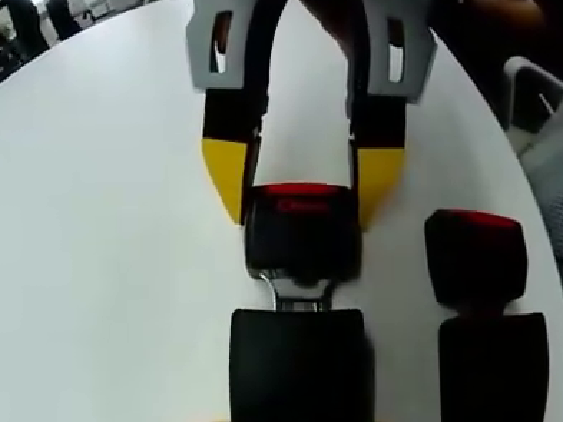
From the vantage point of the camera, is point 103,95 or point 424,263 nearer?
point 424,263

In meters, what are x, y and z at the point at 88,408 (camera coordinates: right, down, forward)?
(-0.105, 0.095, 0.110)

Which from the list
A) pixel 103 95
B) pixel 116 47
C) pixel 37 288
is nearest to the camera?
pixel 37 288

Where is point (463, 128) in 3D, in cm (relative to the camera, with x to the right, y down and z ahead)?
(13.5, -7.1, 19.7)

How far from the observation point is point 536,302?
12.4 cm

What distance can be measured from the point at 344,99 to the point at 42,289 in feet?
0.809

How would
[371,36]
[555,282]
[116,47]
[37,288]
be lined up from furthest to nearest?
1. [116,47]
2. [37,288]
3. [555,282]
4. [371,36]

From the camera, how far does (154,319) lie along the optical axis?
134mm

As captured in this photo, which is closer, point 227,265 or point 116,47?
point 227,265

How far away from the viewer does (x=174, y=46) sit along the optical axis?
11.72 inches

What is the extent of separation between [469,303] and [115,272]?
18.4cm

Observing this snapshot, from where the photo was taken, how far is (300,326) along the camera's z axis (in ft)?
0.319

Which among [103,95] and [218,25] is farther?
[103,95]

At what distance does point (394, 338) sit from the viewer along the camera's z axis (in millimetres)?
123

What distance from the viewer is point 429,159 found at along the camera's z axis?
0.587 ft

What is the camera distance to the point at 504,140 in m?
0.192

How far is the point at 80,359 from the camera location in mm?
124

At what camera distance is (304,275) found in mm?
130

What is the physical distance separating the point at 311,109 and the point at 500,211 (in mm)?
143

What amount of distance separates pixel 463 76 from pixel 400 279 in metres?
0.235

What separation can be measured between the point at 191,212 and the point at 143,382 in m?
0.094

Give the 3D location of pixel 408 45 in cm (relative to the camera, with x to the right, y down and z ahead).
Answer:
(4.9, -7.1, 10.3)

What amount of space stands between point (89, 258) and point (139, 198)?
0.159 ft
